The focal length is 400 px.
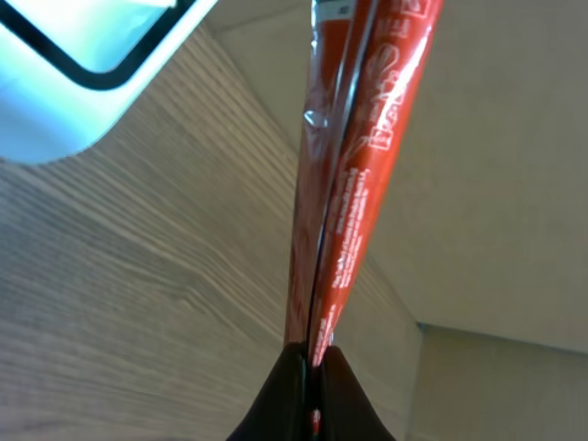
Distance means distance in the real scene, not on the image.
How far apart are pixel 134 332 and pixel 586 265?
440mm

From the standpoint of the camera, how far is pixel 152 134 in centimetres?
24.5

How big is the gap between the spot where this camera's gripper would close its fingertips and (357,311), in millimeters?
423

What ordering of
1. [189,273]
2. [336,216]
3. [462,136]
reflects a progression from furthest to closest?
[462,136] > [189,273] > [336,216]

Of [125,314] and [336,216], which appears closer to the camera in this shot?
[336,216]

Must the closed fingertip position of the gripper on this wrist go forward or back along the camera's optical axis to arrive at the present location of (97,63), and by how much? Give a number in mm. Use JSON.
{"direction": "forward", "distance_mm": 54}

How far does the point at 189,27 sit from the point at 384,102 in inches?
5.18

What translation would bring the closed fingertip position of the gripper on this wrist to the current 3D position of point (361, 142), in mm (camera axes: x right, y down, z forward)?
(6, -48, -26)

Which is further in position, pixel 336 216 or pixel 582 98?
pixel 582 98

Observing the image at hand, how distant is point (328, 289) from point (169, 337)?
0.708 ft

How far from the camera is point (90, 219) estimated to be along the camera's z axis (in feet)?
0.709

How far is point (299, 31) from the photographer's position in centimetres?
27.3

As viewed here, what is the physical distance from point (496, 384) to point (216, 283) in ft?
2.162

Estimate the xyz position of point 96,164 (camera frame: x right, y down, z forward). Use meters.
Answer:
(-0.105, -0.030, 0.218)

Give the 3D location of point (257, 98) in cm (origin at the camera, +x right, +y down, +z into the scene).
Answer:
(-2.9, -9.9, 32.6)

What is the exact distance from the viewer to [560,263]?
419 millimetres

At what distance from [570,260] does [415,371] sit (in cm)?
43.4

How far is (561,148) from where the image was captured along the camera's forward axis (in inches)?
11.18

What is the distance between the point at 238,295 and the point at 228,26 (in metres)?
0.201

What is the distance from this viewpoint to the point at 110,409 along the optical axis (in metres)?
0.229

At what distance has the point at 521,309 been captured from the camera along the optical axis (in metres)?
0.564

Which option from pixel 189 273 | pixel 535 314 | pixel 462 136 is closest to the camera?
pixel 189 273

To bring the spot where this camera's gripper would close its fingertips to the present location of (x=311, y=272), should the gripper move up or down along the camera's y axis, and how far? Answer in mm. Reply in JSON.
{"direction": "up", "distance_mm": 25}

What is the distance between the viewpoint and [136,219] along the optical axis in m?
0.239

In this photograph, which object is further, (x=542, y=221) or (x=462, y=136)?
(x=542, y=221)

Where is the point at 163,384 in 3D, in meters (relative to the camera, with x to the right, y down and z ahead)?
(-0.083, 0.105, 0.259)

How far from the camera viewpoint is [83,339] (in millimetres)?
215
